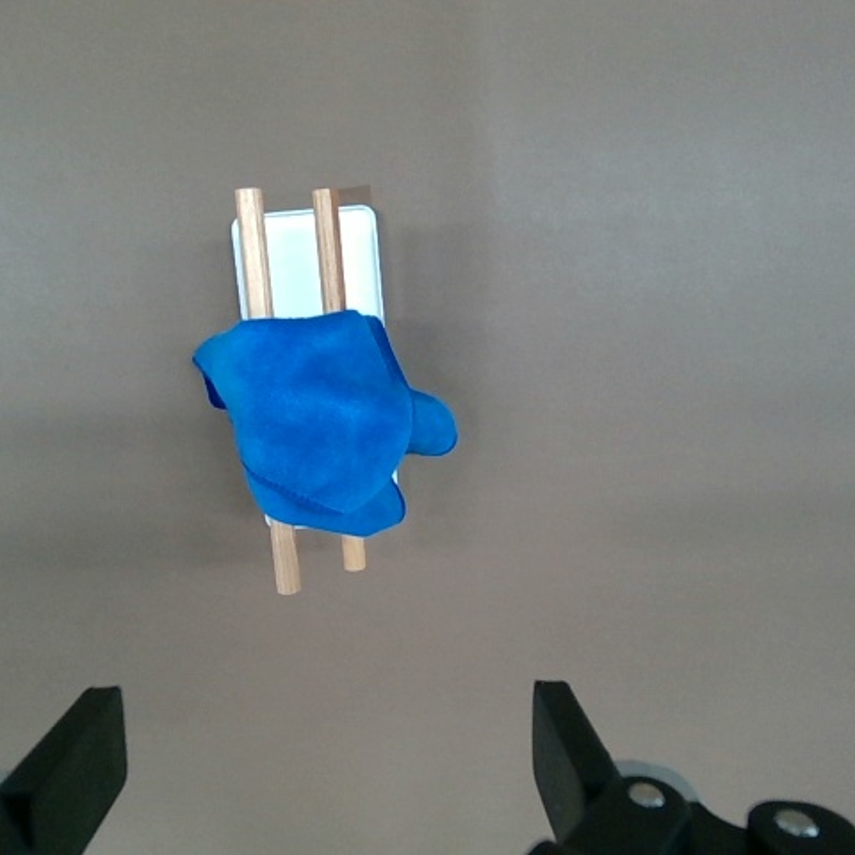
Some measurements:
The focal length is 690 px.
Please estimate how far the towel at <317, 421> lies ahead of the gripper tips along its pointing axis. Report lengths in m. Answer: 0.238 m
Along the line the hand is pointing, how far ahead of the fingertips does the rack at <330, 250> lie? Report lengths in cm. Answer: 25.8 cm
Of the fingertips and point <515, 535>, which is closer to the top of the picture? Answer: point <515, 535>
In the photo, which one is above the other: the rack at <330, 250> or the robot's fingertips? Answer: the rack at <330, 250>
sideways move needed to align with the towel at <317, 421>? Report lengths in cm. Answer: left by 2.3 cm
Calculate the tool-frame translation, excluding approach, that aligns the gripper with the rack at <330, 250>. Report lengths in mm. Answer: left by 17 mm / up by 150 mm
